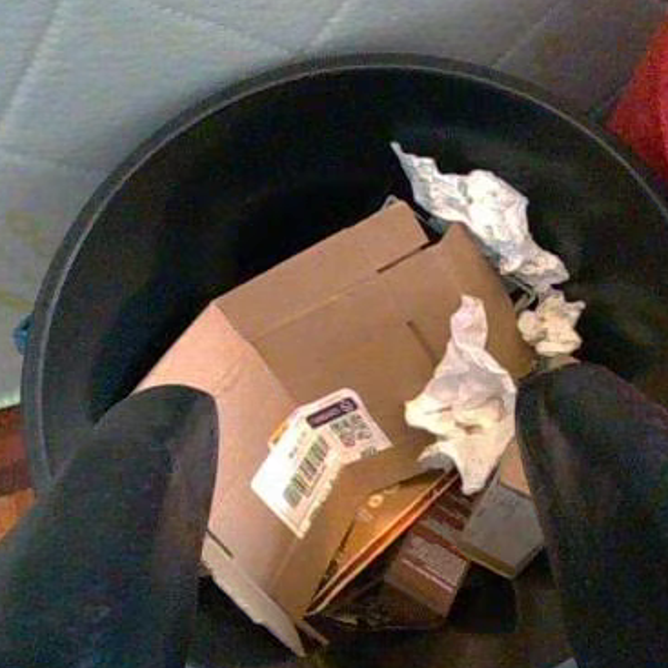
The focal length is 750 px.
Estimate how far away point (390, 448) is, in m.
0.488
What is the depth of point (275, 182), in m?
0.426
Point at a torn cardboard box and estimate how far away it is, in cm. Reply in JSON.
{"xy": [352, 315], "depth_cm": 43.7}
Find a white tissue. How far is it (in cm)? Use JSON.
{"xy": [477, 199], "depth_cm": 41.9}
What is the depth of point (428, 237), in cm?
42.6
